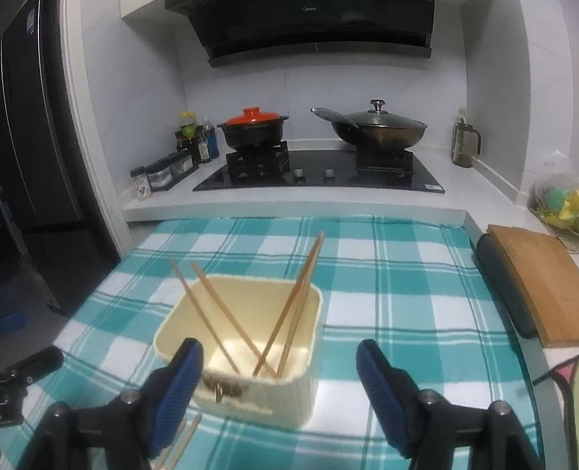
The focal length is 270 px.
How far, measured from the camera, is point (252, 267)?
54.0cm

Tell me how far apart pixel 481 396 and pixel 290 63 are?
121.5 cm

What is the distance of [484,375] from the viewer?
0.270m

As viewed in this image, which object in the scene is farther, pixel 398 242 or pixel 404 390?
pixel 398 242

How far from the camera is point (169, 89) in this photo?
3.241 feet

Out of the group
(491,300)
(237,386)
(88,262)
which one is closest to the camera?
(237,386)

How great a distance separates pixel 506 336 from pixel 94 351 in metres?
0.713

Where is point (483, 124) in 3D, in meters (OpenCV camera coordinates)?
(0.728, -0.446, 0.775)

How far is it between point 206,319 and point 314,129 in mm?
1008

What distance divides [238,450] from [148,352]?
224 mm

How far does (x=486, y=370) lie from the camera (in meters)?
0.276

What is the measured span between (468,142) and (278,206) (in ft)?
2.634

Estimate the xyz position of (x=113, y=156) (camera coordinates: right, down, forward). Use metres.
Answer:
(-0.570, -0.278, 0.738)

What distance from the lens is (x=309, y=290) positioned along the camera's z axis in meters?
0.293

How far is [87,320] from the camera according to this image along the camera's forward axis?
43.0 cm

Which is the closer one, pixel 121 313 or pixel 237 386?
pixel 237 386

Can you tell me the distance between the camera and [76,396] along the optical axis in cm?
27.5

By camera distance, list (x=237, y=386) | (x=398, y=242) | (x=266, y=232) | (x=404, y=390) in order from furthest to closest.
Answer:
(x=266, y=232) → (x=398, y=242) → (x=237, y=386) → (x=404, y=390)

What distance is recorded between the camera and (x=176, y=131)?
42.26 inches

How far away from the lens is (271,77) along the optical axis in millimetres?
1030

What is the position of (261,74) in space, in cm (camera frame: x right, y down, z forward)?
(-11.0, -70.3, 102.7)

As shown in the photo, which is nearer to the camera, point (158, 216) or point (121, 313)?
point (121, 313)

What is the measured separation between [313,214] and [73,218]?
0.886 metres
